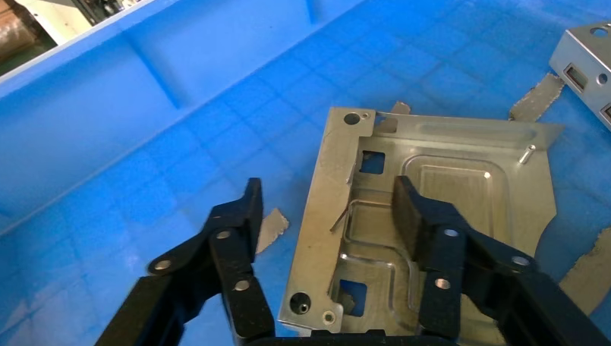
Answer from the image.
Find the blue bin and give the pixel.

(157, 105)

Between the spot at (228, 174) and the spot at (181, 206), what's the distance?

Around 3.3 centimetres.

